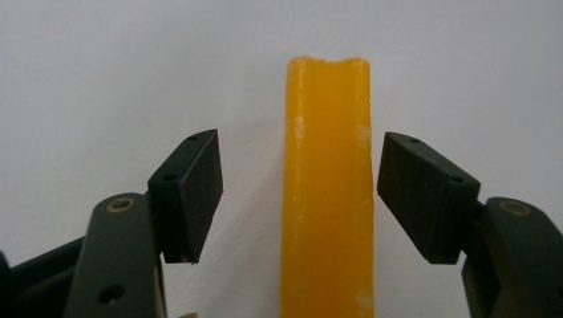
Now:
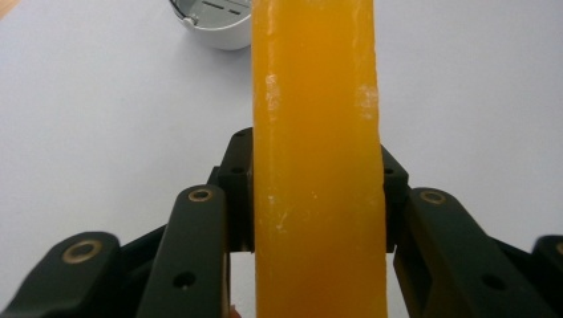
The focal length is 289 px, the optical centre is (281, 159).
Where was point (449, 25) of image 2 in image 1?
out of view
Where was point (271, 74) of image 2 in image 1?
moved
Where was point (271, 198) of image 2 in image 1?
moved
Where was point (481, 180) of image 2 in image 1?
[488, 92]
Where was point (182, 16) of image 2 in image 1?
out of view
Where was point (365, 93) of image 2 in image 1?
moved
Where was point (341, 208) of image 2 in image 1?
moved
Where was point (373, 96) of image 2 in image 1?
moved
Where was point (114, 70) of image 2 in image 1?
out of view
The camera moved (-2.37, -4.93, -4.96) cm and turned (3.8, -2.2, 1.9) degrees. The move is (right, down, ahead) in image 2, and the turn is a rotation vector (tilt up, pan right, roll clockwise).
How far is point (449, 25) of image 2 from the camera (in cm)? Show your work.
Match in image 1: out of view, so can't triangulate
Depth by eye ≈ 24.9 cm
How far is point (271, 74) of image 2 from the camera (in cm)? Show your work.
Match in image 1: it moved, so can't triangulate
Depth by eye ≈ 7.7 cm
